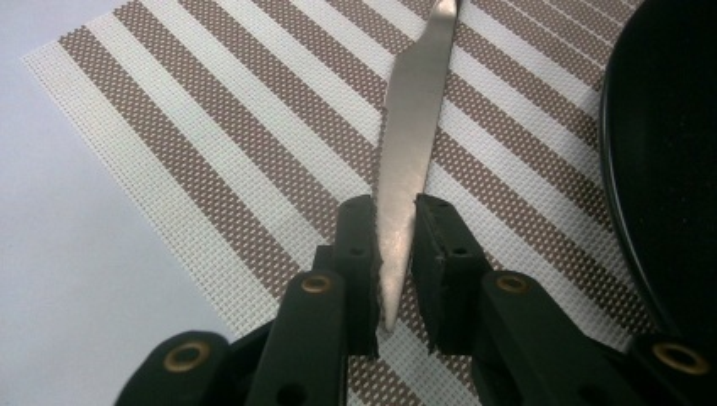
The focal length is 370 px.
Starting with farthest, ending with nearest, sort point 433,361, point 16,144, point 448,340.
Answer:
1. point 16,144
2. point 433,361
3. point 448,340

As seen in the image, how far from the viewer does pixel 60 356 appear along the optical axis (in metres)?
0.10

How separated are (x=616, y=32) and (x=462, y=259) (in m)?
0.14

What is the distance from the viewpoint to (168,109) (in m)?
0.13

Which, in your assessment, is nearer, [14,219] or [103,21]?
[14,219]

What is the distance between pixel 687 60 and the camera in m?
0.13

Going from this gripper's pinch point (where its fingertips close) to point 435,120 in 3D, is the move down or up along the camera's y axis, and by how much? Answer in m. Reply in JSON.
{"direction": "up", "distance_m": 0.035}

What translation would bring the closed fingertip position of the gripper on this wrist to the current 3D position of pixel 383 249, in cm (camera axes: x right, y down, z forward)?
(-0.3, 0.5, -1.8)

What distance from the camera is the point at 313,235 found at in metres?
0.11

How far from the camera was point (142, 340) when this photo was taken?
10.2cm

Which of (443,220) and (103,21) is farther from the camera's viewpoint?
(103,21)

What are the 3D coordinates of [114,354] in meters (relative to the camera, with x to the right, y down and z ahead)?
(-0.067, 0.042, 0.100)

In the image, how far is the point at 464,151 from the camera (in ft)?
0.42

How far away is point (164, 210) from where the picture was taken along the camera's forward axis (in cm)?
11.6

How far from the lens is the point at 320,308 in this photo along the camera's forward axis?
58 mm

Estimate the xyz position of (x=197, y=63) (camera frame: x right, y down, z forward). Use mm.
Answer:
(-61, -53, 138)

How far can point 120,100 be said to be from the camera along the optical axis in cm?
13.1

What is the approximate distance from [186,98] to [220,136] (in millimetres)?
21

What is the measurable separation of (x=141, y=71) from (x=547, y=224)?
0.15m

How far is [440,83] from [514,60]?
35 millimetres

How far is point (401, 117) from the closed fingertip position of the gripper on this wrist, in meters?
0.04

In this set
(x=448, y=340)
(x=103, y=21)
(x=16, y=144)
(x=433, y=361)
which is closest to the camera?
(x=448, y=340)

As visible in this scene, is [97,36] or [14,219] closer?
[14,219]

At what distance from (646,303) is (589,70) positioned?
98 millimetres

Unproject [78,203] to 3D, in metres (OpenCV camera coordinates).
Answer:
(-0.090, 0.000, 0.116)

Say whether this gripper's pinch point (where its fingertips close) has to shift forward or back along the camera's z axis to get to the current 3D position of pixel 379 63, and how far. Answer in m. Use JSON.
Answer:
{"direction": "forward", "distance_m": 0.026}
